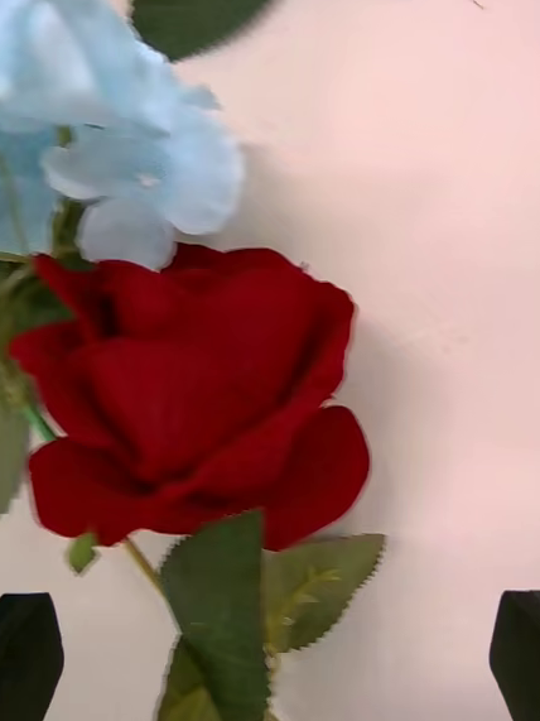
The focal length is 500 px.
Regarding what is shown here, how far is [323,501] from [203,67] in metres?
0.154

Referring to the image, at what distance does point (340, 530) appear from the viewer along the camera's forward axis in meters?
0.166

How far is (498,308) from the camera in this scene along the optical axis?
0.519 feet

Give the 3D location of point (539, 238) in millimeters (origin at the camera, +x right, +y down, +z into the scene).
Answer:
(85, -39, 156)

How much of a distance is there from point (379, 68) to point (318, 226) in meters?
0.056

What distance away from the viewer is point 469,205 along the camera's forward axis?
0.160m

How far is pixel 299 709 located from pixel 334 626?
0.104ft

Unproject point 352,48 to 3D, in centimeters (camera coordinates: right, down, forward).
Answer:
(2.8, -10.5, 16.5)

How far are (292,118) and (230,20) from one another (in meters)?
0.041

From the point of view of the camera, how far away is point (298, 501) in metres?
0.152

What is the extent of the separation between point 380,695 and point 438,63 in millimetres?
209

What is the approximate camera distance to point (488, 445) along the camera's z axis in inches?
6.24

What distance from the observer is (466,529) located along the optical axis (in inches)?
6.28

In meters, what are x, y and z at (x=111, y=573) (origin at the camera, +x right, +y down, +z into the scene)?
(-0.058, 0.078, 0.178)

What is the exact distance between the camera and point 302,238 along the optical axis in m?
0.168

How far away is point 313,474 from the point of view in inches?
6.10

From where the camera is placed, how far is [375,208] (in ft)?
0.539
